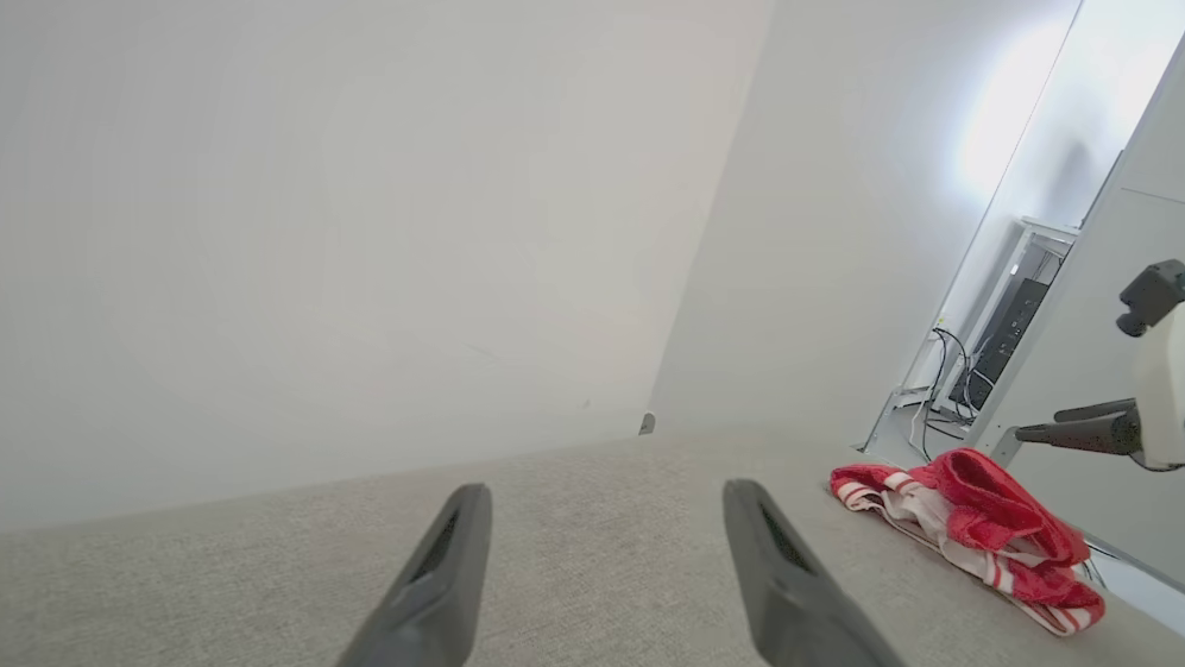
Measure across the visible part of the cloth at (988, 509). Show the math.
Actual size ≈ 6.9 cm
Edge pixels: (955, 564), (1009, 475)
Size in pixels = √((1009 − 955)² + (564 − 475)²) = 104 px
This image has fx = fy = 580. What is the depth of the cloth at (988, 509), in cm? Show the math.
Depth = focal length × actual size / size in pixels = 580 × 6.9 / 104 = 38.5 cm
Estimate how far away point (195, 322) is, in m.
0.35
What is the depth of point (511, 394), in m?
0.54
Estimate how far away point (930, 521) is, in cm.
39.8
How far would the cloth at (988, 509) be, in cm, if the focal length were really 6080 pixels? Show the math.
Depth = focal length × actual size / size in pixels = 6080 × 6.9 / 104 = 403.4 cm
